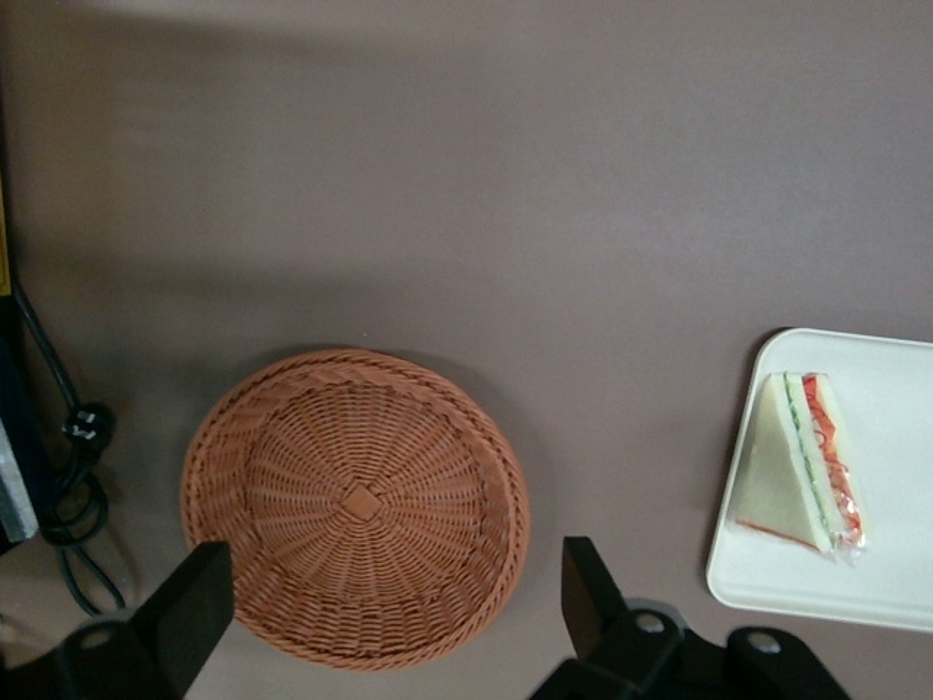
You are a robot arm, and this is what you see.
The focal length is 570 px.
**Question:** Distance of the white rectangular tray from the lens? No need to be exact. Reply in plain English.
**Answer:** The range from the camera to the white rectangular tray is 48 cm.

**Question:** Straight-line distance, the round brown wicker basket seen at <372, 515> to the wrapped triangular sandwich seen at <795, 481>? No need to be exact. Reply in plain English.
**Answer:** A string stretched from the round brown wicker basket seen at <372, 515> to the wrapped triangular sandwich seen at <795, 481> would measure 35 cm.

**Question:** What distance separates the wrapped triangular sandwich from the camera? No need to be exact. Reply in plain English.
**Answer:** As far as I can tell, the wrapped triangular sandwich is 43 cm from the camera.

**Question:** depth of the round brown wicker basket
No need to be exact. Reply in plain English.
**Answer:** The depth of the round brown wicker basket is 51 cm.

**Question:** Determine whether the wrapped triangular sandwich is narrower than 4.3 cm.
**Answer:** no

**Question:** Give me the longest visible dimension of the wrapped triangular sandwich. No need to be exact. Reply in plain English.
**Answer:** The estimated length of the wrapped triangular sandwich is 14 cm.

